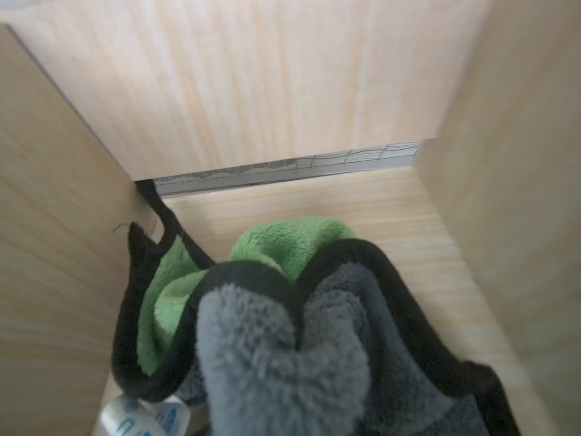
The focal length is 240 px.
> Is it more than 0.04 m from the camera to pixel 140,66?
yep
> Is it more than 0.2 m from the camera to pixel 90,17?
nope
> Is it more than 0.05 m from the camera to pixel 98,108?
yep
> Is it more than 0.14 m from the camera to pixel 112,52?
nope
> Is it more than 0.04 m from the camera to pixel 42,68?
yep
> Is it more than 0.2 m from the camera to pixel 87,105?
nope
